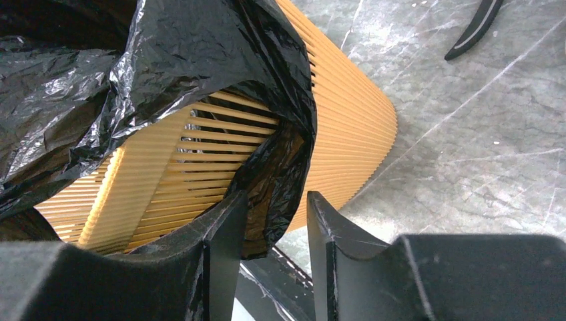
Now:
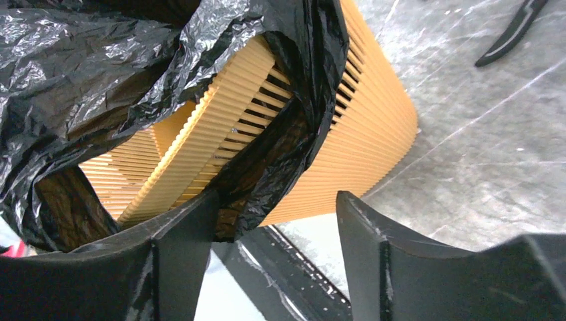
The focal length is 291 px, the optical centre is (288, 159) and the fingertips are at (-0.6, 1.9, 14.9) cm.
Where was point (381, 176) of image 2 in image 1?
[364, 180]
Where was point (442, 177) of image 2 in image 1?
[421, 176]
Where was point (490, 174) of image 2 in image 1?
[468, 170]
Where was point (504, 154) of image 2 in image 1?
[481, 148]
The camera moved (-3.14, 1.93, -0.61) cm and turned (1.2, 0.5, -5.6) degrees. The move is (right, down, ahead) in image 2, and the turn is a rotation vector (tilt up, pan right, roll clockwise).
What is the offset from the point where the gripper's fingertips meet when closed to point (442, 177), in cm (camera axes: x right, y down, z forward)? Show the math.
Match in image 1: (421, 176)
Lens distortion: small
Corrected for the turn = (421, 176) rotated by (-1.2, -0.5, 5.6) degrees = (416, 195)
Disparity in x = 416 - 442 = -26 px
Pixels from centre = 416 - 288 = 128 px
Depth = (focal length * move right - pixels from centre * move ahead) / disparity = (291 * (-3.14) - 128 * (-0.61)) / (-26) = (-913.74 - (-78.08)) / (-26) = -835.66 / (-26) = 32.1 cm
Right of the camera: about 17.1 cm
Down from the camera: about 2.0 cm
From the fingertips = (right, down, depth) - fingertips = (17.1, 2.0, 32.1) - (-0.6, 1.9, 14.9) = (17.7, 0.1, 17.2) cm
Between the fingers? no
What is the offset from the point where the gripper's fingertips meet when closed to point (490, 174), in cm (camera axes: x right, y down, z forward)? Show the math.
Match in image 1: (468, 170)
Lens distortion: small
Corrected for the turn = (468, 170) rotated by (-1.2, -0.5, 5.6) degrees = (463, 193)
Disparity in x = 463 - 490 = -27 px
Pixels from centre = 463 - 288 = 175 px
Depth = (focal length * move right - pixels from centre * move ahead) / disparity = (291 * (-3.14) - 175 * (-0.61)) / (-27) = (-913.74 - (-106.75)) / (-27) = -806.99 / (-27) = 29.9 cm
Right of the camera: about 21.1 cm
Down from the camera: about 1.6 cm
From the fingertips = (right, down, depth) - fingertips = (21.1, 1.6, 29.9) - (-0.6, 1.9, 14.9) = (21.7, -0.3, 15.0) cm
Between the fingers? no
